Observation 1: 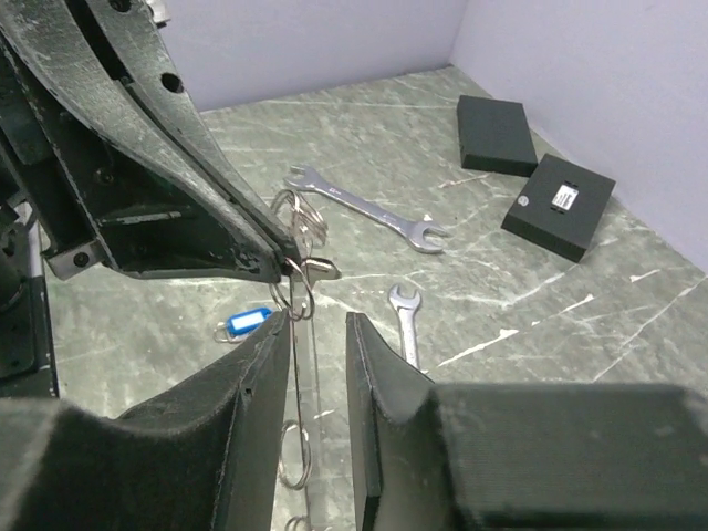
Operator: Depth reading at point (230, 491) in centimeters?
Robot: 6.6 cm.
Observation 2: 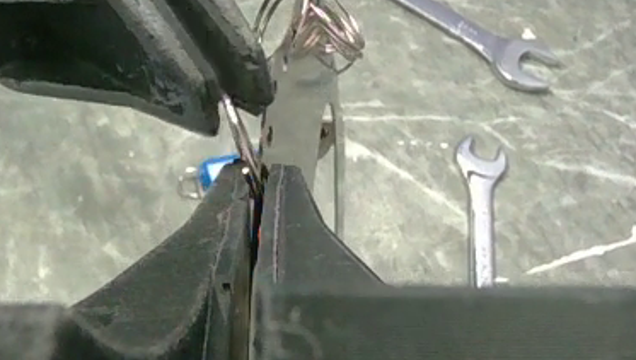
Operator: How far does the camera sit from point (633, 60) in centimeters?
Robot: 57.0 cm.
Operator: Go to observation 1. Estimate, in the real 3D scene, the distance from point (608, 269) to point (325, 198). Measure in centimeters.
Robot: 35.3 cm.
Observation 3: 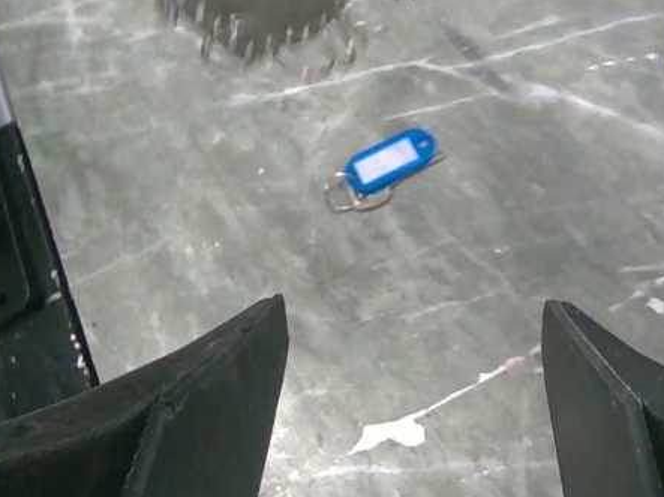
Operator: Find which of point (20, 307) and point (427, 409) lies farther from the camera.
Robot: Point (20, 307).
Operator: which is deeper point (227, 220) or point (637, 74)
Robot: Point (227, 220).
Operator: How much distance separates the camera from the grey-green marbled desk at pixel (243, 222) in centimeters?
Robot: 34.7 cm.
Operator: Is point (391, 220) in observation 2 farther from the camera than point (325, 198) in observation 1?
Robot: No.
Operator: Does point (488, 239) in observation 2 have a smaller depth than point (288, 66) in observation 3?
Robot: No.
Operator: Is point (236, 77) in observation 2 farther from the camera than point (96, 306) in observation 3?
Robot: No.
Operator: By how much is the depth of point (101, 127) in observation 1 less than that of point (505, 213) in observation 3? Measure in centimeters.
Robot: 15.7 cm.
